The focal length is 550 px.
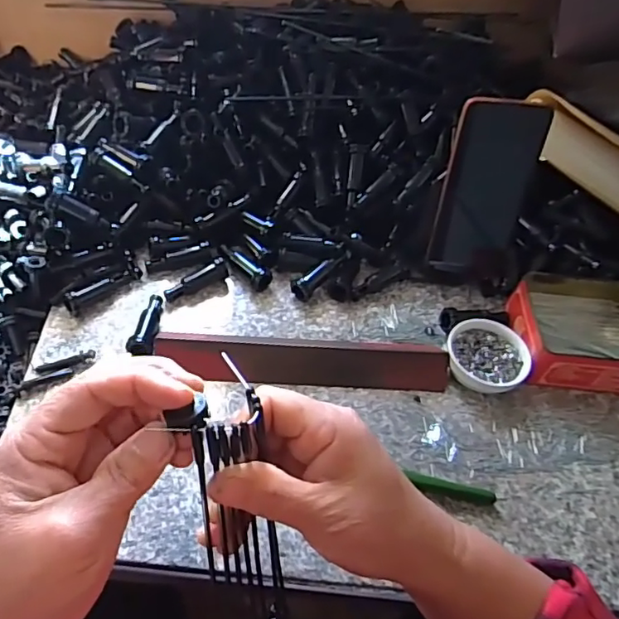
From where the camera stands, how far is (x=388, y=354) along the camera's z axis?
1.681 ft

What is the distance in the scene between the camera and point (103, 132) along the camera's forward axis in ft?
1.878

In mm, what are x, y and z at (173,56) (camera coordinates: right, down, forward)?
(-151, -272, 611)

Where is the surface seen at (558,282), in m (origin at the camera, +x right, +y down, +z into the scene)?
(0.238, -0.023, 0.568)

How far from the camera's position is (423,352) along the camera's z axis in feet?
1.697

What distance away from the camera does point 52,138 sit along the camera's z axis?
1.846ft

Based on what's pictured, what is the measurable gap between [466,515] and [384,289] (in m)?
0.240

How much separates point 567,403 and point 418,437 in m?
0.154

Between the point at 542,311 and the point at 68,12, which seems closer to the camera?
the point at 542,311

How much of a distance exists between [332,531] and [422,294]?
0.388 meters

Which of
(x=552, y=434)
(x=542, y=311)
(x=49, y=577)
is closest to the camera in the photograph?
(x=49, y=577)

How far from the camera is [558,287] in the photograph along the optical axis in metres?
0.564

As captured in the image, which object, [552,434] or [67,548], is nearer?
[67,548]

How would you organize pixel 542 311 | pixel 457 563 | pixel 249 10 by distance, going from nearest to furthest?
1. pixel 457 563
2. pixel 542 311
3. pixel 249 10

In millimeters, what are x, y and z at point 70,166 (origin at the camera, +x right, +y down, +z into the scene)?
(-234, -136, 526)

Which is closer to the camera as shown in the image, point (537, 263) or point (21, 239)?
point (21, 239)

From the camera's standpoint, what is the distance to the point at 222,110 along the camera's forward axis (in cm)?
59.2

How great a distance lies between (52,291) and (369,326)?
31.0cm

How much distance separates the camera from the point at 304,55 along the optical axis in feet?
2.058

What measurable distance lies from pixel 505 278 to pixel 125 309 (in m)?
0.390

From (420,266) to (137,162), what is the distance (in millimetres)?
307

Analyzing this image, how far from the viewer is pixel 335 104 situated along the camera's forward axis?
2.063 feet

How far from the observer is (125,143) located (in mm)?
569
